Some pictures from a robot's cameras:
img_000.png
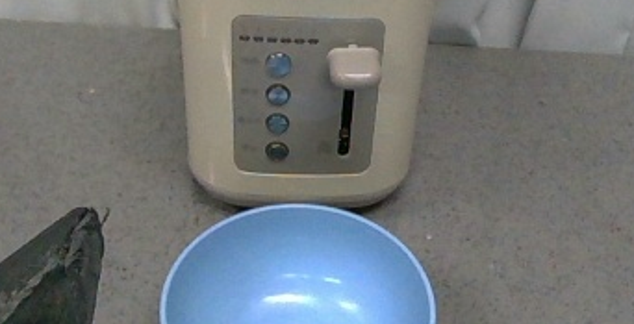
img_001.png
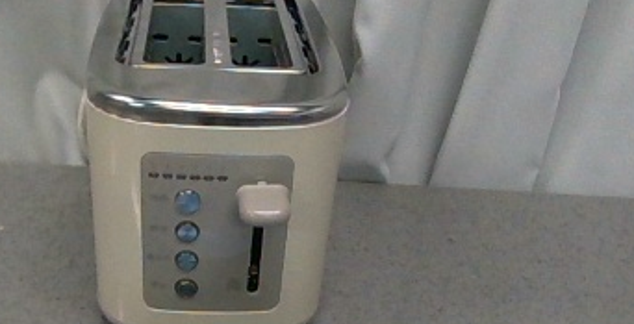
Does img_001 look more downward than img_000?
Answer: no
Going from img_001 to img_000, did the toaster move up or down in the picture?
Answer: up
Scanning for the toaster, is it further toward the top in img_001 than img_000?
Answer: no
